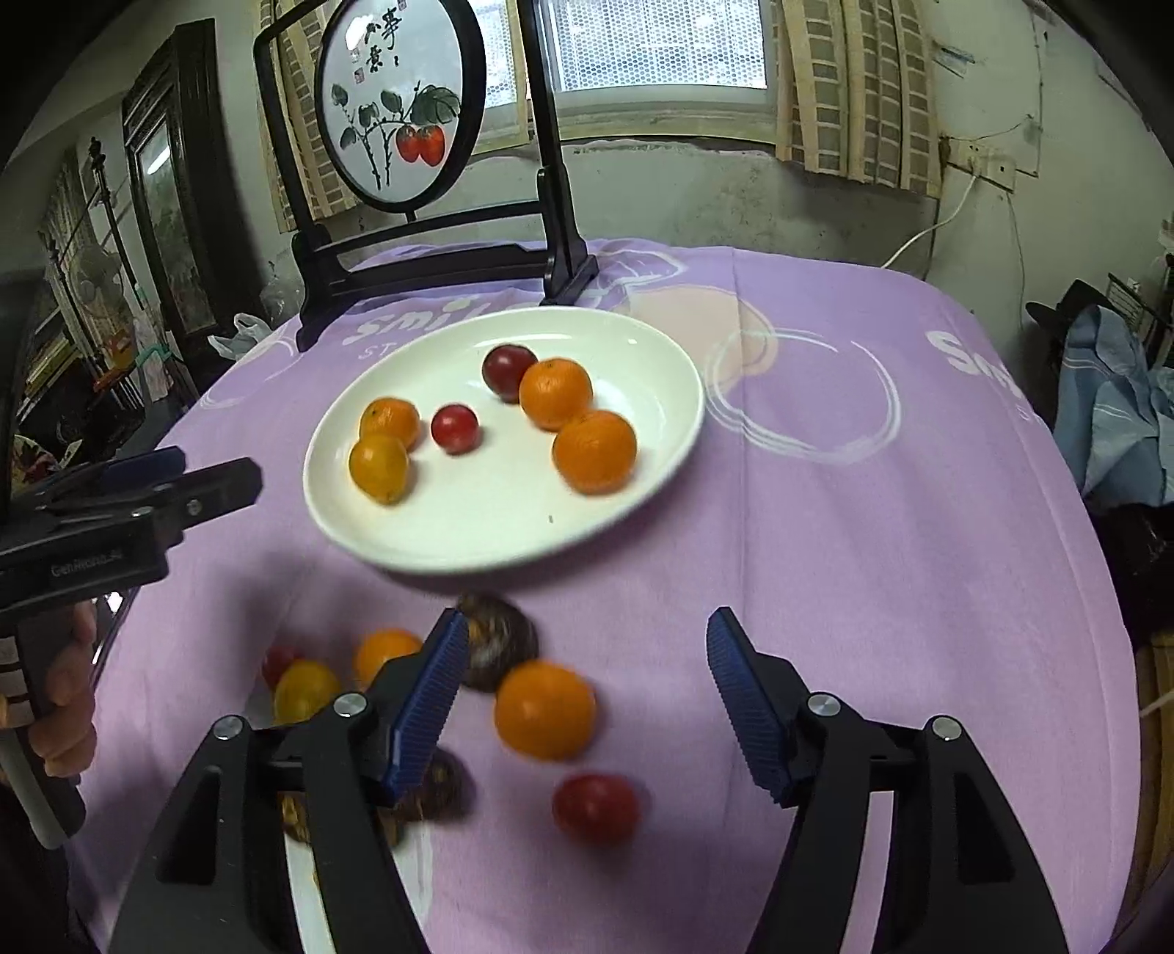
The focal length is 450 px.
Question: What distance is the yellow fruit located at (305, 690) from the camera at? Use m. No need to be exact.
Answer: 0.15 m

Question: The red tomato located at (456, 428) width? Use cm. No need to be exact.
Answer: 3 cm

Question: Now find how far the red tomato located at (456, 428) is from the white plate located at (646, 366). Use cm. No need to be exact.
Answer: 13 cm

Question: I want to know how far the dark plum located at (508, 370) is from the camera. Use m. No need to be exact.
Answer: 0.28 m

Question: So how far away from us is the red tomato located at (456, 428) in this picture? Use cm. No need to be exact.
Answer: 26 cm

